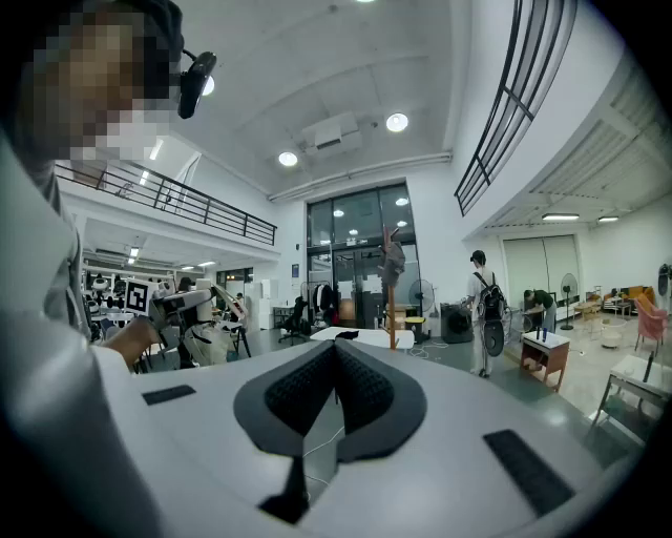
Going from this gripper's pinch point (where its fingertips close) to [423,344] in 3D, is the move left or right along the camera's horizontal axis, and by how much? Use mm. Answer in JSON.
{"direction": "right", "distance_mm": 1889}

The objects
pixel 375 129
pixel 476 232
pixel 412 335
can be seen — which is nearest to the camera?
pixel 412 335

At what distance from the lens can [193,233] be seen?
9.344ft

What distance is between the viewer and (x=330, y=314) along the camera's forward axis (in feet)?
13.86

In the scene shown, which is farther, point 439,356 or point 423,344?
point 423,344

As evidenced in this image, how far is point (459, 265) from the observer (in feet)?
11.24

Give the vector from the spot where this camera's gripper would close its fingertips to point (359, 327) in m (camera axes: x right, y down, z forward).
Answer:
(0.681, 1.754, 4.355)

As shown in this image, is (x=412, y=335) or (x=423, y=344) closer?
(x=412, y=335)

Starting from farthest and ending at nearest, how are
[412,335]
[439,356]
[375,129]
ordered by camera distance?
[375,129], [439,356], [412,335]

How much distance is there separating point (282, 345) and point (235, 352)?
125.4 cm

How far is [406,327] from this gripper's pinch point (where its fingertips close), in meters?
3.69

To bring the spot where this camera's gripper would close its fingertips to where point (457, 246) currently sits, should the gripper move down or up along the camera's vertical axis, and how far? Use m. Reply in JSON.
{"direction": "up", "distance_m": 0.546}

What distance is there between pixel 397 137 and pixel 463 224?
3010 mm

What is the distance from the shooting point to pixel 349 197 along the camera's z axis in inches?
198.61

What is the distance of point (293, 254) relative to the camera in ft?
17.14

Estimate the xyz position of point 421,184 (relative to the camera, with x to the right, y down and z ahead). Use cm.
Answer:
(241.5, -231.4, 392.3)

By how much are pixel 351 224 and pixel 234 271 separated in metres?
5.49

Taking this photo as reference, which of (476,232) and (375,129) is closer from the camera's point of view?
(476,232)

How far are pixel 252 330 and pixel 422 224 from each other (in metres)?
6.06

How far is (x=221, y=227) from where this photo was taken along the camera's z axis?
3.66m

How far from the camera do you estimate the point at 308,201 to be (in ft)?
17.59

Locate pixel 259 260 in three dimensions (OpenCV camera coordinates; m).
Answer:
(-2.664, -0.198, 5.203)

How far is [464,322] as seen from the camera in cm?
268.2

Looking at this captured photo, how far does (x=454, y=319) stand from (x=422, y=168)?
4.14 meters

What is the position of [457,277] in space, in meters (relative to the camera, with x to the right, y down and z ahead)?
(3.026, 0.306, 3.427)

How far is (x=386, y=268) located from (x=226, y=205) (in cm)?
458.9

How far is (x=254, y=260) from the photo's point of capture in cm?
520.2
